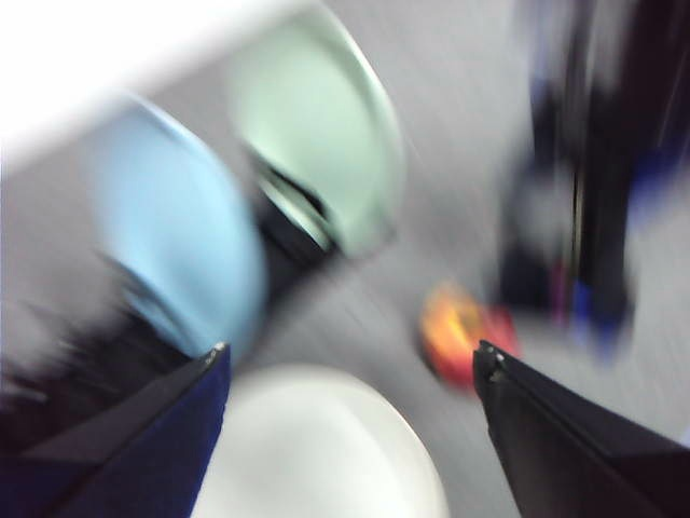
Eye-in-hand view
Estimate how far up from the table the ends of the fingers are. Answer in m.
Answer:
0.285
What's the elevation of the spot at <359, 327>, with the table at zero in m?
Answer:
0.000
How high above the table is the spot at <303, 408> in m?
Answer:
0.018
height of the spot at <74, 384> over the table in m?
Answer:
0.023
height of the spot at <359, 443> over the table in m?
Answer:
0.015
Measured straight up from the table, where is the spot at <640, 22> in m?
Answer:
0.261
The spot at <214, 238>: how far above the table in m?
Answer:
0.105
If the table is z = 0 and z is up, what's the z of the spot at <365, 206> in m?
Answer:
0.073
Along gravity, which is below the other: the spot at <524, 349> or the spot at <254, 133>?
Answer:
spot at <524, 349>
